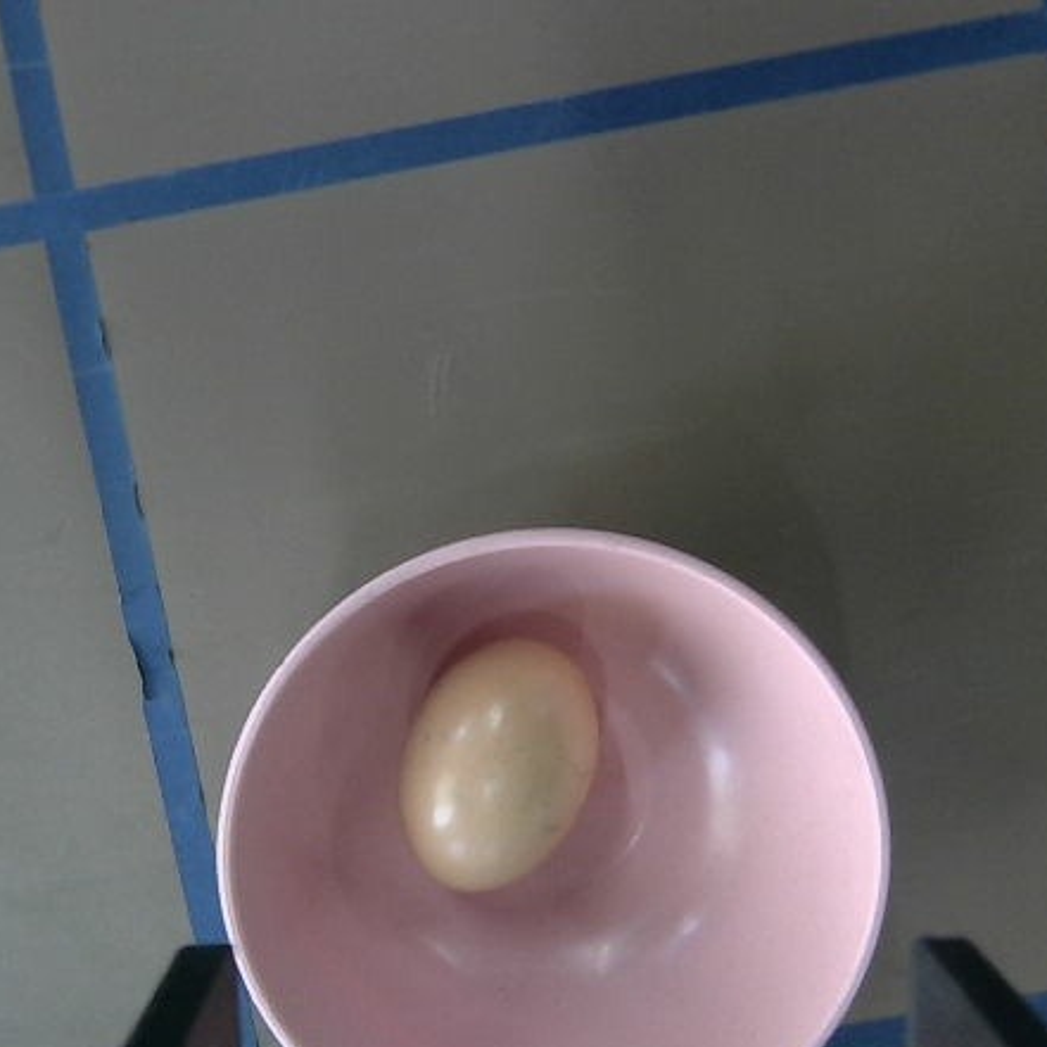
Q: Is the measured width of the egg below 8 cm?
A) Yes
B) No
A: A
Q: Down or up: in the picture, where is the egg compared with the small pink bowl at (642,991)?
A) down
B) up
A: B
